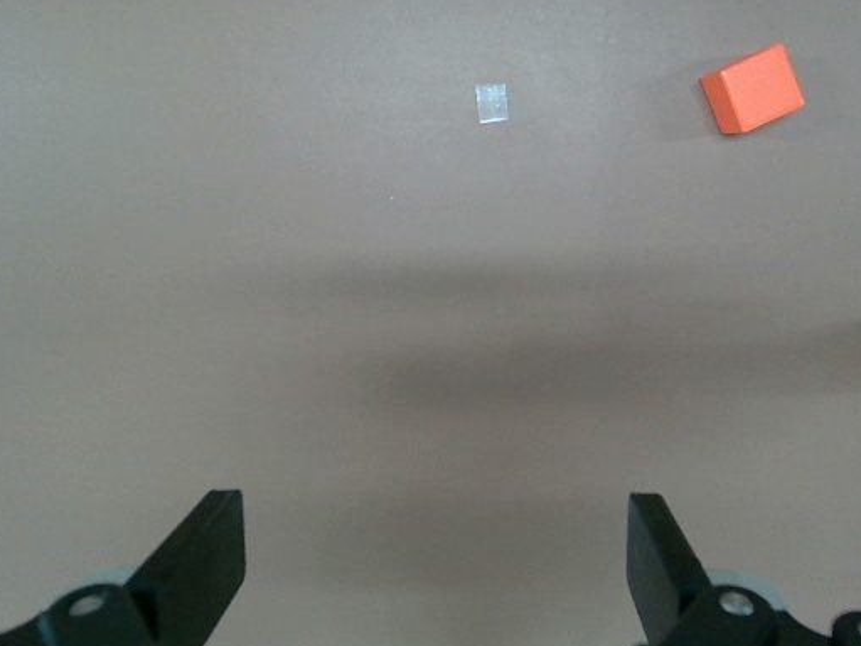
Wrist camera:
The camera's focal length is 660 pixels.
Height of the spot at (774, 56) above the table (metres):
0.05
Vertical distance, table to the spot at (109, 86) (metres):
0.00
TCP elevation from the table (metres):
0.39
